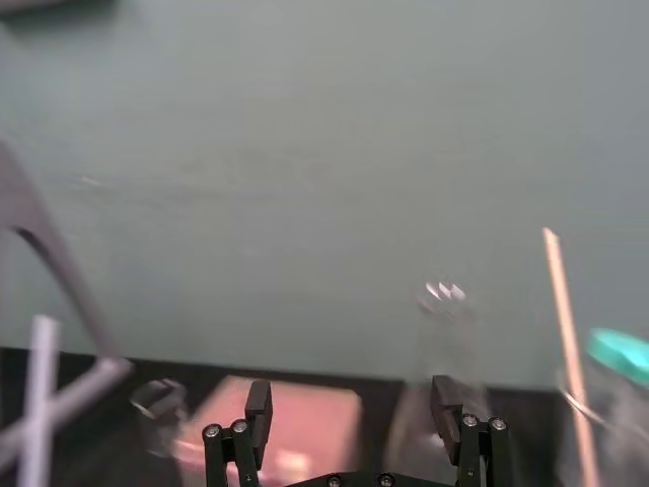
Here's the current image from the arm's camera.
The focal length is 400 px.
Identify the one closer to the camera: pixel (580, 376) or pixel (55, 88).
pixel (580, 376)
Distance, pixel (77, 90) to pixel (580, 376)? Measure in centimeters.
83.4
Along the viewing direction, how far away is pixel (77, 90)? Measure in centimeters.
69.7
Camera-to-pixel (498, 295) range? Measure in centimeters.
62.7
